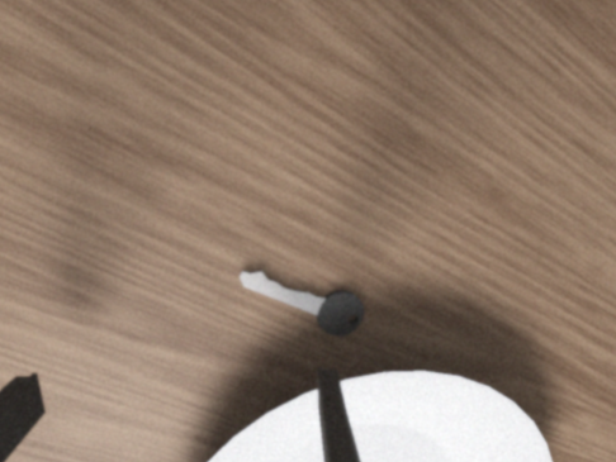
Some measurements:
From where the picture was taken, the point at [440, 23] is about 13.1 cm away.
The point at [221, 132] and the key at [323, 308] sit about 7.3 cm from each other.
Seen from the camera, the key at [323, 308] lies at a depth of 14.8 cm.
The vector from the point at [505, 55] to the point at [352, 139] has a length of 6.1 cm.
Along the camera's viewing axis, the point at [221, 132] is 12.6 cm out.
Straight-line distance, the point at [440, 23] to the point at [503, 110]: 3.9 cm.
